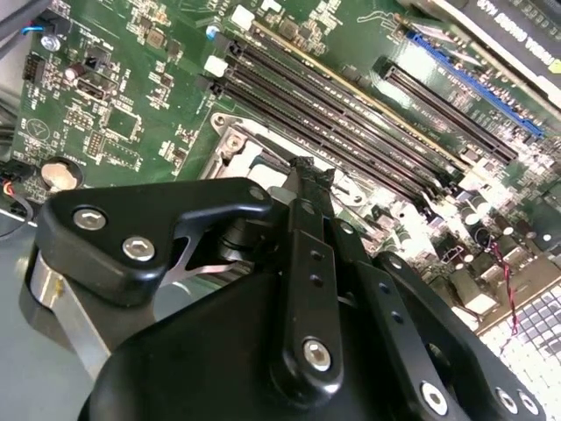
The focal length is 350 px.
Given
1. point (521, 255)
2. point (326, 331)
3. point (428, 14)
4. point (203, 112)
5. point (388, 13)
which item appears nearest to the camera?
point (326, 331)

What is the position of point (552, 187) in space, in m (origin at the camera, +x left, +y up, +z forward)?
(-0.164, 0.013, 0.207)

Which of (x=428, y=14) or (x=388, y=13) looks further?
(x=388, y=13)

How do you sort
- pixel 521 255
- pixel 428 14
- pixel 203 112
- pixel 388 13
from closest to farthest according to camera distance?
pixel 428 14, pixel 388 13, pixel 203 112, pixel 521 255

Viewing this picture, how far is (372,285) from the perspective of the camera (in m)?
0.089

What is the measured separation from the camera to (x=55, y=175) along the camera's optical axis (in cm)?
20.2

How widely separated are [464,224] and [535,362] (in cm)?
8.6

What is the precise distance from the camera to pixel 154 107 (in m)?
0.185

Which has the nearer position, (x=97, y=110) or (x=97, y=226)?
(x=97, y=226)

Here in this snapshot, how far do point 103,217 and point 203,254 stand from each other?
0.036 m

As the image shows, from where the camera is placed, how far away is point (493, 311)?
0.738ft

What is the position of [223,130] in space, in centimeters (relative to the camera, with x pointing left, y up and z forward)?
(3.0, 4.3, 18.9)

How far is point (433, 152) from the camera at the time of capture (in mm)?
192

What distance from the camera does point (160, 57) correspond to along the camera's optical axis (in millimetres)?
171

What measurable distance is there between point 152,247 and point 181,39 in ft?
0.427

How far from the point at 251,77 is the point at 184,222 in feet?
0.354

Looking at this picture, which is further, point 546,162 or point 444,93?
point 546,162

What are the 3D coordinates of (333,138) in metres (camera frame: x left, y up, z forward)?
(-0.030, 0.039, 0.191)

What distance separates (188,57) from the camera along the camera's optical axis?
0.170 m

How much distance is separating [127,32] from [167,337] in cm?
15.8

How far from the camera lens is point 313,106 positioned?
0.593 ft

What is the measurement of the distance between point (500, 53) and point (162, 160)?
16.7 centimetres

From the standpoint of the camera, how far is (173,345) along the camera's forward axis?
6.0 centimetres
